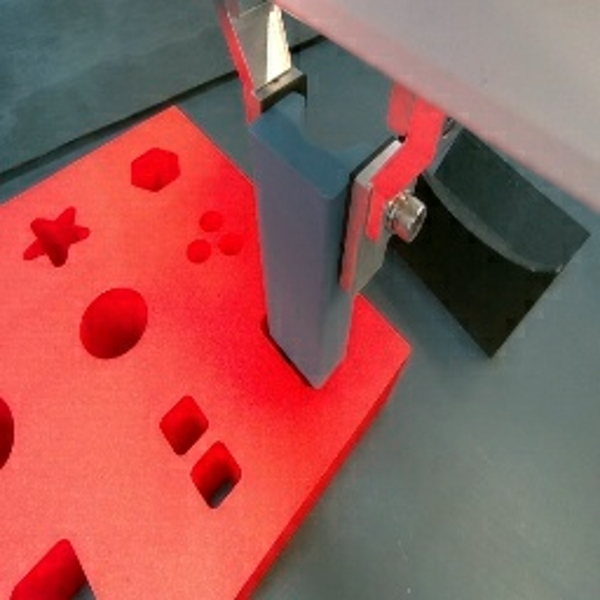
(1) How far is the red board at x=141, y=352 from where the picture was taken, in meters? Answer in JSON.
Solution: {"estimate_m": 0.193}
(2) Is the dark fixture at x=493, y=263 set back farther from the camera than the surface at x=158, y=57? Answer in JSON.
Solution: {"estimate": false}
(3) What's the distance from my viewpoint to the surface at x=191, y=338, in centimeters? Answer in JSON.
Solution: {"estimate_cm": 19.9}
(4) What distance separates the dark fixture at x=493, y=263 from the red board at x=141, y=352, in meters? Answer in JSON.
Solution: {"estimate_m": 0.216}
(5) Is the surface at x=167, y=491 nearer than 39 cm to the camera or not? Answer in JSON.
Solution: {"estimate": true}
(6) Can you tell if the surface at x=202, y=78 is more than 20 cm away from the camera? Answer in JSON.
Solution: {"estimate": true}
